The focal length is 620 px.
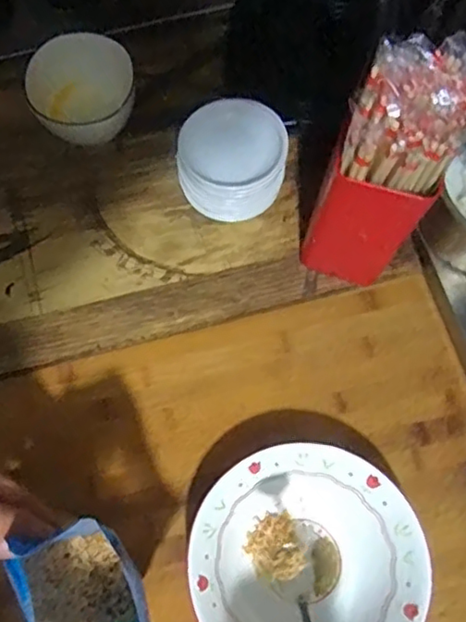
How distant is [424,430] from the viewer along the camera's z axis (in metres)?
0.561

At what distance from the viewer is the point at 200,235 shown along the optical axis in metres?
0.594

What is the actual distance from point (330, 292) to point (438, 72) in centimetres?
22.9

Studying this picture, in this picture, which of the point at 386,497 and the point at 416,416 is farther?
the point at 416,416

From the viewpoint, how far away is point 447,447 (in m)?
0.558

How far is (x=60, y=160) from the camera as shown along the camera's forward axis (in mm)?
601

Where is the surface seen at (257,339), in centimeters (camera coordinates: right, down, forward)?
(2.2, 2.6, 57.4)

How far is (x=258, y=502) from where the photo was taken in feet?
1.696

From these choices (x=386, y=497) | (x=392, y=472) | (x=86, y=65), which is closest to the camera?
(x=386, y=497)

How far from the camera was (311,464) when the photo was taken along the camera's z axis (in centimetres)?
50.3

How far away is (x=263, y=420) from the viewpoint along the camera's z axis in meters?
0.560

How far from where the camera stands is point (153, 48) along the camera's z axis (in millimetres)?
633

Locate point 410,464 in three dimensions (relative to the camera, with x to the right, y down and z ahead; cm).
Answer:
(15.6, 13.4, 55.2)

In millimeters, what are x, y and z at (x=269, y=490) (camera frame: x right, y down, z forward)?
(30, 149, 519)

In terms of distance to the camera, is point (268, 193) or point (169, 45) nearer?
point (268, 193)

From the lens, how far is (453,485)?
549mm

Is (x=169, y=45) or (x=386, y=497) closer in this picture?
(x=386, y=497)

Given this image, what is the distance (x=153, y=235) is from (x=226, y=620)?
1.105 feet

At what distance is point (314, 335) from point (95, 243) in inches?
8.83

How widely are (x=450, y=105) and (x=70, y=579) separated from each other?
40.6 centimetres

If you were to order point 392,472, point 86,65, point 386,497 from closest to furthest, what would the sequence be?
point 386,497
point 392,472
point 86,65

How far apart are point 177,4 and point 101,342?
358 millimetres

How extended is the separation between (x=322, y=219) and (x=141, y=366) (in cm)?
20.7
